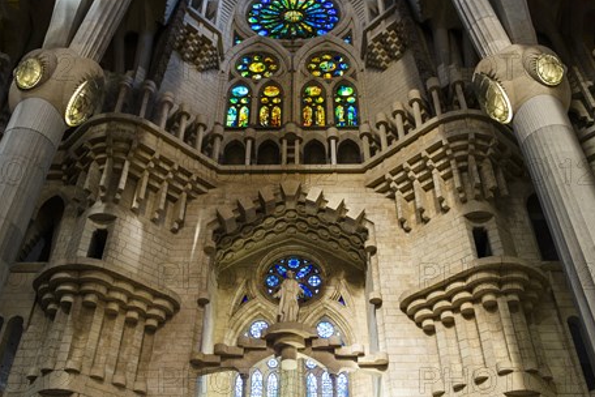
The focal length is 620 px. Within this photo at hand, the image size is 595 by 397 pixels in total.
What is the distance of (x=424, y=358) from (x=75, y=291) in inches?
270

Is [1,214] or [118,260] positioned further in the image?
[118,260]

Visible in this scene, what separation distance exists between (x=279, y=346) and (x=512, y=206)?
6.01 m

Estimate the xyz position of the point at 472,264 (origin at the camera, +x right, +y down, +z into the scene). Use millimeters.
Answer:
(3324, 1250, 11705)

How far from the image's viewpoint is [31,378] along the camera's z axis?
35.9ft

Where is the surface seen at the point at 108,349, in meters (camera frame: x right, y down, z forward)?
(-3.55, 2.83, 11.46)

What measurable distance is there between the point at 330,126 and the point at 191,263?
5.83m

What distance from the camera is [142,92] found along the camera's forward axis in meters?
15.7

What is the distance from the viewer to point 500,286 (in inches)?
456

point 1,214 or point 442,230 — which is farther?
point 442,230

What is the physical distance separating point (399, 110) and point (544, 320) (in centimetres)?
611

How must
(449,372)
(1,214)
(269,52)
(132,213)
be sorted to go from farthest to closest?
1. (269,52)
2. (132,213)
3. (449,372)
4. (1,214)

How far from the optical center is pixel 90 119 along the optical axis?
46.2 feet

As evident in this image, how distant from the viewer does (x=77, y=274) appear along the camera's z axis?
1171cm

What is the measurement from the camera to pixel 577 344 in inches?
470

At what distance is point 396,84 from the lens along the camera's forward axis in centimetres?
1743

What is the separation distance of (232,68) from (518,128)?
11.2 meters

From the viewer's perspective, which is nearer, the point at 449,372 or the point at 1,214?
the point at 1,214

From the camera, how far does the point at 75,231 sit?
514 inches

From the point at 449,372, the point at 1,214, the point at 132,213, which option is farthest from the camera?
the point at 132,213

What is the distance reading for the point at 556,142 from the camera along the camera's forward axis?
371 inches

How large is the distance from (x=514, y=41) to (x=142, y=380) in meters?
9.40

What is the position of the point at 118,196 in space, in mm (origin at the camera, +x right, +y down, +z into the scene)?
(-3885, -42, 13242)
